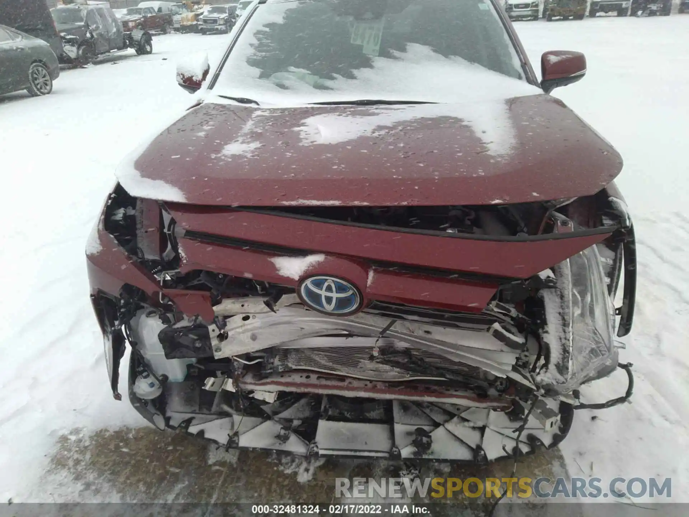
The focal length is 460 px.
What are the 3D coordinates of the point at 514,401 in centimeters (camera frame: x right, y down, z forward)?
(66, 56, 179)

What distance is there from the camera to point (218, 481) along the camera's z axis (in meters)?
1.98

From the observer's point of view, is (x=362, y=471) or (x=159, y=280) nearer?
(x=159, y=280)

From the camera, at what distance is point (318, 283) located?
1.44 metres

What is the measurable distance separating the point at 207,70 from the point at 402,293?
6.83 feet

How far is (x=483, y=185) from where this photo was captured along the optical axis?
1.41 meters

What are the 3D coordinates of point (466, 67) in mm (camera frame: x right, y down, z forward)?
(656, -1025, 2457)

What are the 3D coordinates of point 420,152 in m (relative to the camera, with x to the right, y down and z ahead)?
(0.26, -0.37, 1.59)

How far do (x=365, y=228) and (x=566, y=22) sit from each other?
78.2ft

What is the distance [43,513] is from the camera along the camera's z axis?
1880 mm

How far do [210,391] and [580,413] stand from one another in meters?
1.78

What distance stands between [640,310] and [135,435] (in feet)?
10.00

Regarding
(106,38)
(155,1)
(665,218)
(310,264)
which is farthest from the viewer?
(155,1)

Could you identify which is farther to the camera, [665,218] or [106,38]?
[106,38]

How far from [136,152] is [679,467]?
8.72ft

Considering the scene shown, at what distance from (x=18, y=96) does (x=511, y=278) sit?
37.8ft

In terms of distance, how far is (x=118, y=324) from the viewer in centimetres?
182

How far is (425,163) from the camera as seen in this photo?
59.8 inches

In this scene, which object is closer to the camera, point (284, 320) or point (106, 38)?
point (284, 320)

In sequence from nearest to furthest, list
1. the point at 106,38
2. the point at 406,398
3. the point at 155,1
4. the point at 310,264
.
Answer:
the point at 310,264 → the point at 406,398 → the point at 106,38 → the point at 155,1

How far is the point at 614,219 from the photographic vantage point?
1.73 metres

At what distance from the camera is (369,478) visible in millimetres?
1980

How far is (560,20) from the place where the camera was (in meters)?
21.0
